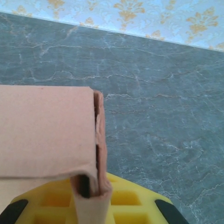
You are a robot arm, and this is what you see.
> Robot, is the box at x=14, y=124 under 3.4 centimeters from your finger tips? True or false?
False.
